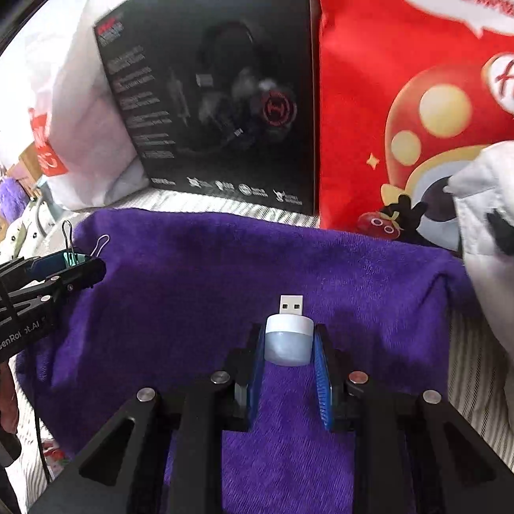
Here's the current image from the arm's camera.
* **3D distance between the red mushroom-print bag at (423,82) and the purple towel at (186,286):** 20 centimetres
* **gripper opening for the small white USB plug light at (289,331):** 2 centimetres
* **the small white USB plug light at (289,331) major axis length:** 3 centimetres
